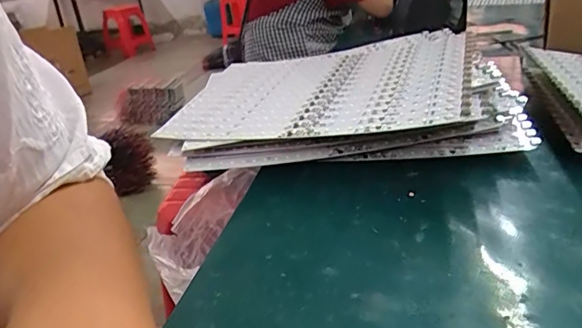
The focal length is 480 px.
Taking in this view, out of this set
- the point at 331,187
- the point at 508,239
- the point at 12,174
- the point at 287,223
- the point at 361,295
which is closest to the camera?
the point at 12,174

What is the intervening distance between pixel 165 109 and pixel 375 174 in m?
2.60

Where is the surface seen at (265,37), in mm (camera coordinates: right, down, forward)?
(-62, -308, 1177)

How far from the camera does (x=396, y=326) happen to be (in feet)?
0.86

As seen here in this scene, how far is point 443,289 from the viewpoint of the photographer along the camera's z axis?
11.12 inches

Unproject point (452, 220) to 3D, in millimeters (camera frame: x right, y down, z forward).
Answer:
(116, 40, 345)

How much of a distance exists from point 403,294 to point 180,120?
0.975ft

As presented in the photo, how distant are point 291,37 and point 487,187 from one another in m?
0.85

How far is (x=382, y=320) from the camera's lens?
0.27m

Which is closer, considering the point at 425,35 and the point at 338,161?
the point at 338,161

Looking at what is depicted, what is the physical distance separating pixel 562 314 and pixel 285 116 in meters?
0.28

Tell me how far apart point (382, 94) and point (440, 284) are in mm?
213

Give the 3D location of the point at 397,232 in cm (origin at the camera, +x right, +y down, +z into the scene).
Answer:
(7.5, 4.8, 34.1)

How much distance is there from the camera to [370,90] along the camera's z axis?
0.47m

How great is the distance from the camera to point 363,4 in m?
1.09

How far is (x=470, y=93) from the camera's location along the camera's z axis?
0.41 meters

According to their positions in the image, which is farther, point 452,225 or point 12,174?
point 452,225

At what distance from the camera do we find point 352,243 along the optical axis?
0.34 metres

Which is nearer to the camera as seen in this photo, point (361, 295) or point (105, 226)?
point (105, 226)

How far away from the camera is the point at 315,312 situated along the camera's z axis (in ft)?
0.91

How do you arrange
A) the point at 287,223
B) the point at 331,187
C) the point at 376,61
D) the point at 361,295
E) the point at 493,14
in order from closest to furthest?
the point at 361,295 → the point at 287,223 → the point at 331,187 → the point at 376,61 → the point at 493,14

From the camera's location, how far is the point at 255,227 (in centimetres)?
36.8

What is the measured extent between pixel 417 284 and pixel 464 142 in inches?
7.07
